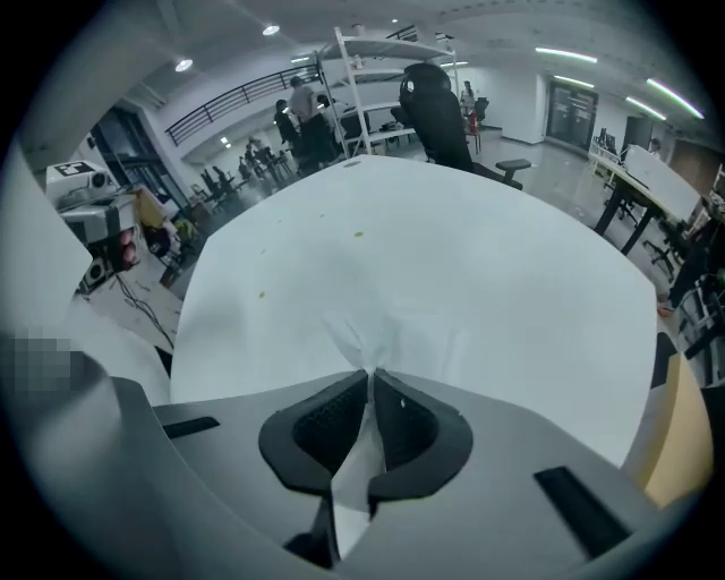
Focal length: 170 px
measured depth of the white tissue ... 13 centimeters
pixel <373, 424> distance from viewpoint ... 10 centimeters
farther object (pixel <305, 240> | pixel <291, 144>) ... pixel <291, 144>
